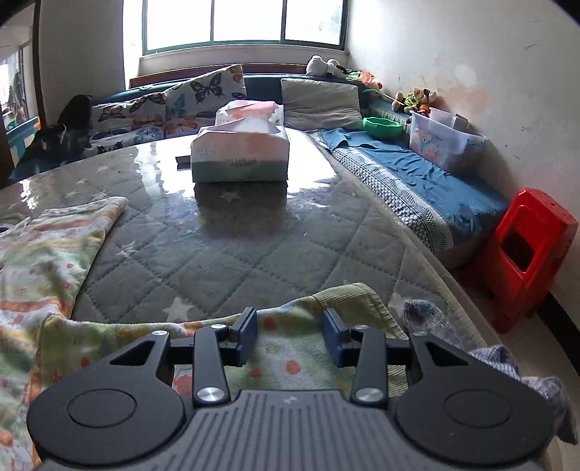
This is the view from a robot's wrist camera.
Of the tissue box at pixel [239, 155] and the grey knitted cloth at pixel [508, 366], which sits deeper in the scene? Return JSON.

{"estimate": "tissue box"}

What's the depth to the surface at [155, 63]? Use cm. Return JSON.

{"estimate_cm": 182.9}

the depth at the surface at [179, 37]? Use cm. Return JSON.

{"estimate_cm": 183.4}

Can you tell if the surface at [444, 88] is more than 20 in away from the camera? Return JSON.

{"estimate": true}

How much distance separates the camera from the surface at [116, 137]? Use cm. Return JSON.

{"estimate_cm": 136.2}

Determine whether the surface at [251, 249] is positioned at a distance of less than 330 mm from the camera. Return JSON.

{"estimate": true}

